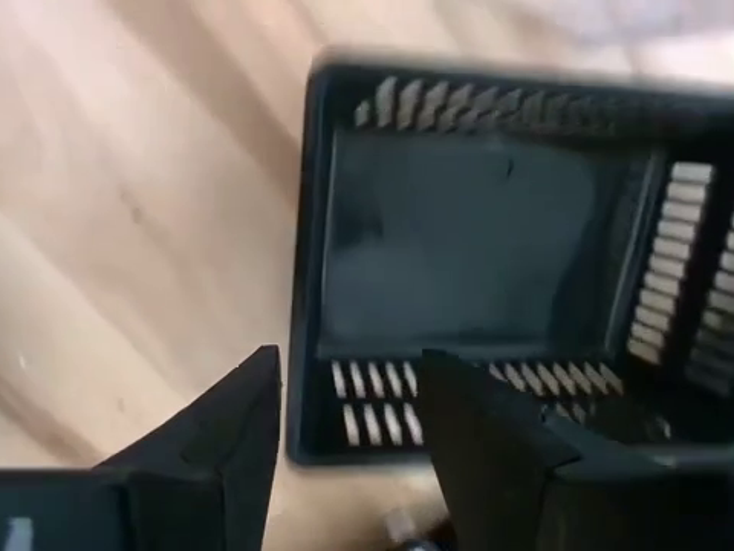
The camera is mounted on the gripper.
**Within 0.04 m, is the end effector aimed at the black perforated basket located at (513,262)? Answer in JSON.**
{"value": false}

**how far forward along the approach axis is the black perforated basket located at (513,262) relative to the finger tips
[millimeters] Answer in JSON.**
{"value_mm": 99}

